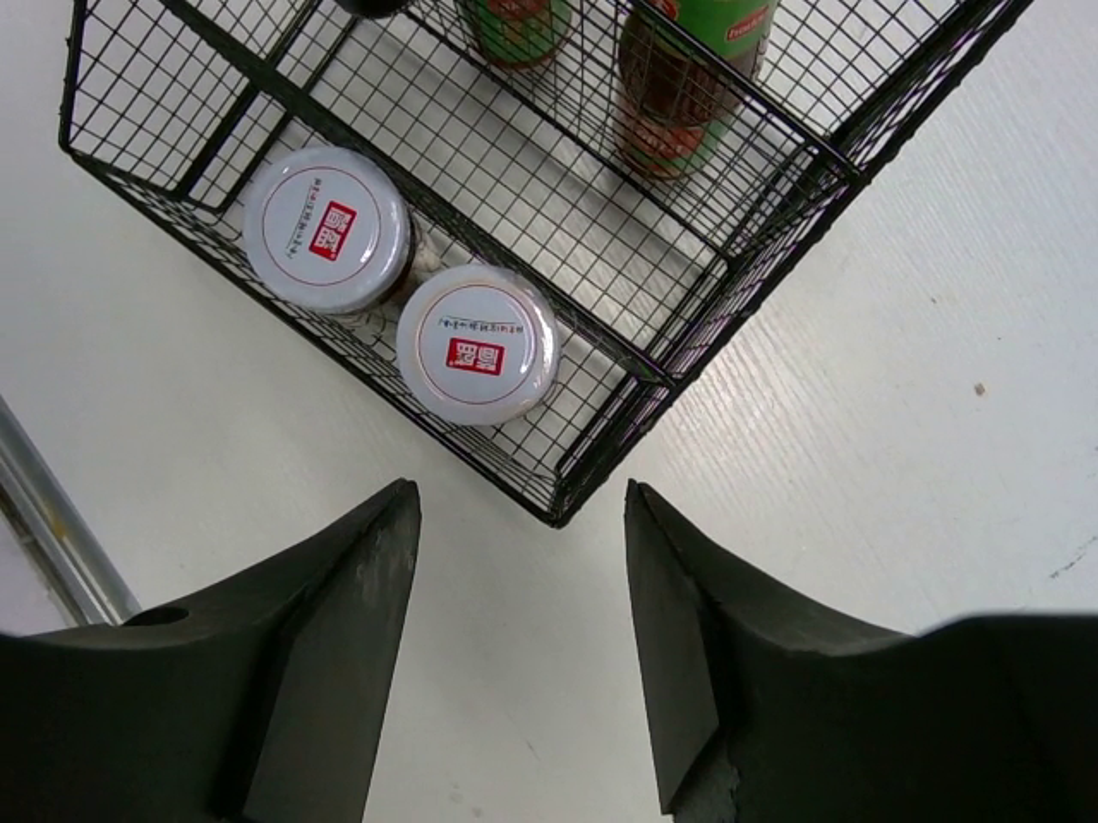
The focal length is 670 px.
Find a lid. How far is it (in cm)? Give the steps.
Location: (477, 338)
Endpoints: (398, 344), (558, 344)
Span in pixels = 558 − 398 = 160 px
Actual span ≈ 6.0 cm
Depth = focal length × actual span / span in pixels = 670 × 6.0 / 160 = 25.1 cm
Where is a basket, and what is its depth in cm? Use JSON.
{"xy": [189, 93], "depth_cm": 37.3}
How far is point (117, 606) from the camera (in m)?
0.397
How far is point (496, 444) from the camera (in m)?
0.382
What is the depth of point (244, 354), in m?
0.388
